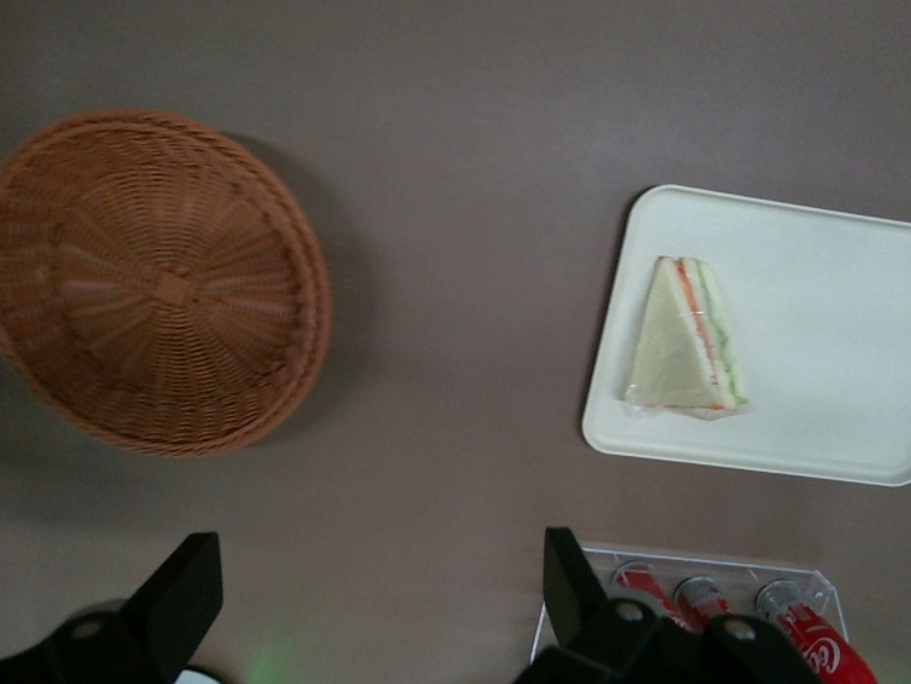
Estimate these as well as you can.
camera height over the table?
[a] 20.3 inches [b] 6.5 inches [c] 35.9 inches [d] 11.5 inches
a
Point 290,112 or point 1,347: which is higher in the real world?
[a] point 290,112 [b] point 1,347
b
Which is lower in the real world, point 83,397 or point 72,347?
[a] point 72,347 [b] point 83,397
a
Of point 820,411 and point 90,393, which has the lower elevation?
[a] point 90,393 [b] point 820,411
b
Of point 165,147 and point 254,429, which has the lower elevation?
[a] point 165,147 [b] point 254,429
a
